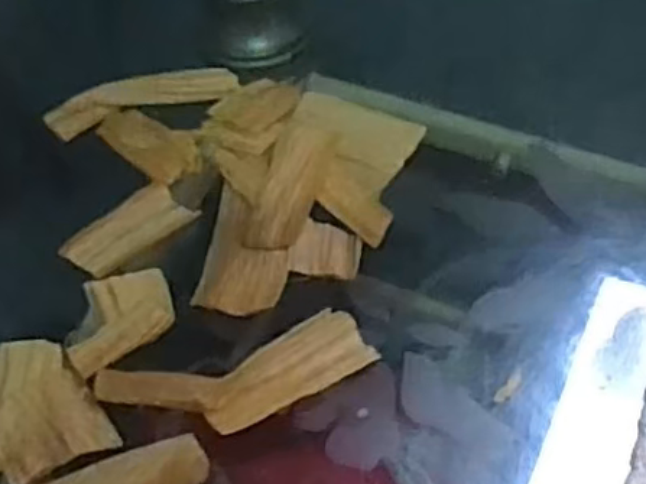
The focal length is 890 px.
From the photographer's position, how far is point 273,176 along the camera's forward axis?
0.428m

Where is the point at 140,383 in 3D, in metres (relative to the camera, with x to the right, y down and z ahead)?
(-0.076, 0.059, 0.374)

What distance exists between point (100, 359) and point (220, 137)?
0.424 ft

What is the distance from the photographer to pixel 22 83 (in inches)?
27.45

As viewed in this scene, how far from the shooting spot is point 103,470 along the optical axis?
35.8cm

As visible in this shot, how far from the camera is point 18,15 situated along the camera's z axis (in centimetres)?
67.1

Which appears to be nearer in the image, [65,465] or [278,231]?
[65,465]

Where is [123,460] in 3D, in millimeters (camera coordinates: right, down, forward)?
(-80, 87, 360)

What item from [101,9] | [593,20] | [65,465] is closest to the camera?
[65,465]

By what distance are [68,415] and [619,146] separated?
1.410 feet

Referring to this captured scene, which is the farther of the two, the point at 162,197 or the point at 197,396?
the point at 162,197

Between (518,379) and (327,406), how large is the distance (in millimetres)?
80

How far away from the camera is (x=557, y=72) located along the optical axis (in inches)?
24.39

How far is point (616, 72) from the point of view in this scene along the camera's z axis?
599 millimetres

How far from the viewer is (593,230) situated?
41.2cm

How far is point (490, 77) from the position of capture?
0.639 m

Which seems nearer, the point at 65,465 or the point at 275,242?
the point at 65,465

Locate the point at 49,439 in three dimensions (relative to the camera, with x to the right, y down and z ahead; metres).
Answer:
(-0.110, 0.080, 0.364)

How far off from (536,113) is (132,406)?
0.389 meters

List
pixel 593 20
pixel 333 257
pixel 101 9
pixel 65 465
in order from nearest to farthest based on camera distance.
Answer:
pixel 65 465 < pixel 333 257 < pixel 593 20 < pixel 101 9

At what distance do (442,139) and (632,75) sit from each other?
0.474 ft

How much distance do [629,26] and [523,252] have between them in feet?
0.799

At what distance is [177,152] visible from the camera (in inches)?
17.67
